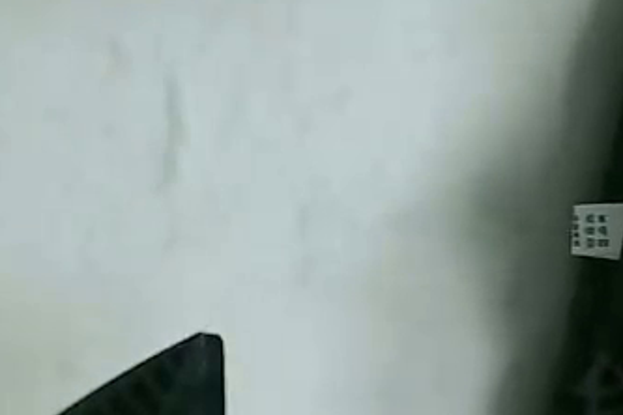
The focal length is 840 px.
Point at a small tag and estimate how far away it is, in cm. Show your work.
Location: (597, 223)
Opposite edges: (597, 256), (602, 204)
Span in pixels = √((602 − 597)² + (256 − 204)²) = 52 px
Real span ≈ 1.3 cm
Distance = focal length × real span / span in pixels = 840 × 1.3 / 52 = 21.0 cm
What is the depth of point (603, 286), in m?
0.221
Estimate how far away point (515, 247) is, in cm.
23.1
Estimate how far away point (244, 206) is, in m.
0.227
